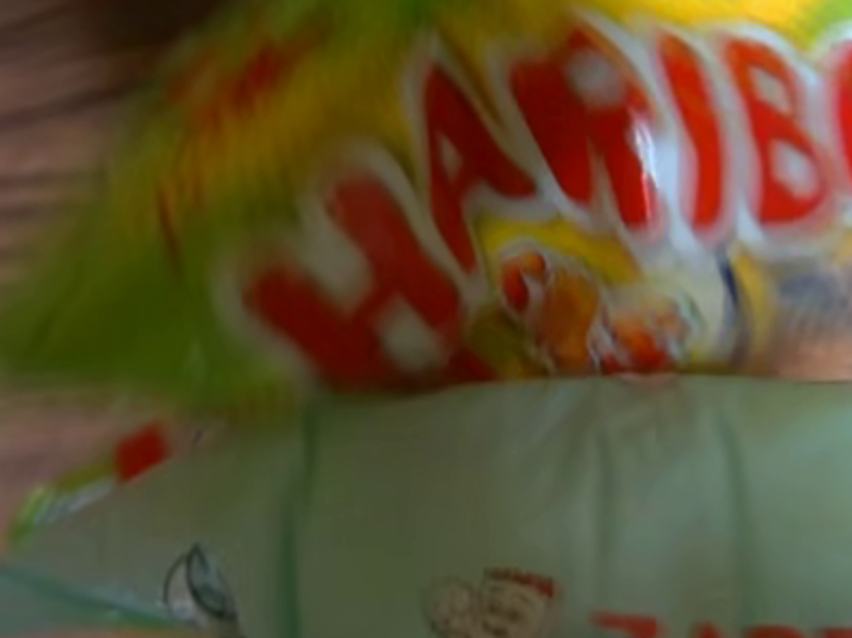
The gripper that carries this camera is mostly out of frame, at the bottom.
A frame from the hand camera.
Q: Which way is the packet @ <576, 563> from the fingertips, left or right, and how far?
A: 0.7 centimetres to the right
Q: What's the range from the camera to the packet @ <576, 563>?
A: 7.7 centimetres
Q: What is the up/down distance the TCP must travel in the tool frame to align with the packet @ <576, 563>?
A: 1.9 centimetres up
